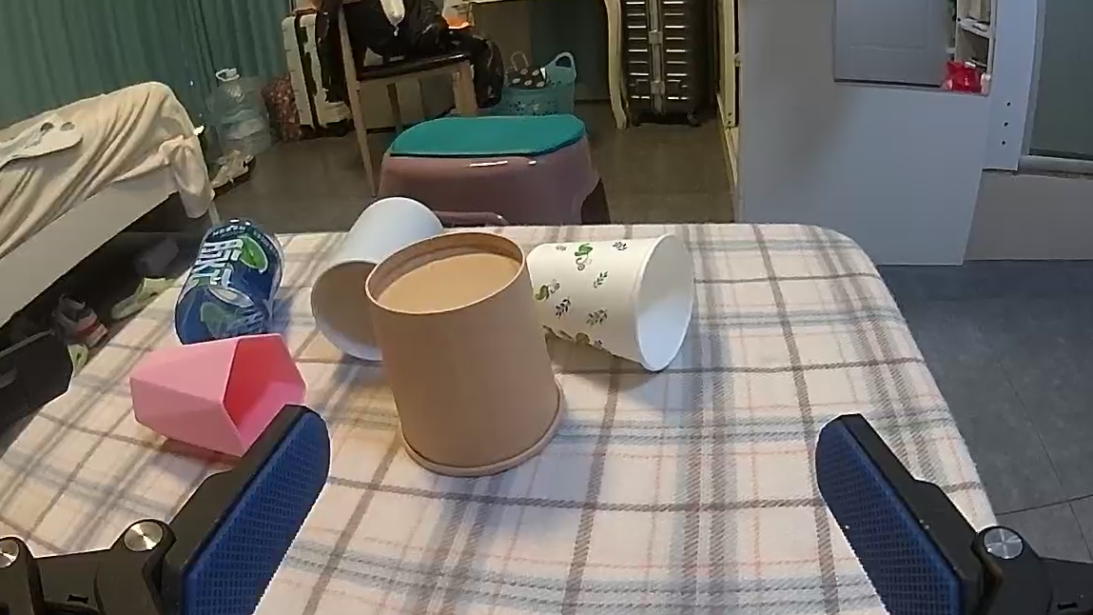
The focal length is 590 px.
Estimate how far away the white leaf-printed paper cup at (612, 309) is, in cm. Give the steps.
Actual span ~ 6.1 cm
Opposite edges: (607, 239), (617, 358)
Apparent span = sqrt((617 - 607)**2 + (358 - 239)**2) = 119 px
Depth = focal length * actual span / apparent span = 590 * 6.1 / 119 = 30.2 cm
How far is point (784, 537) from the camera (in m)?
0.206
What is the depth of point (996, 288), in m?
1.150
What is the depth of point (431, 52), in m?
1.812
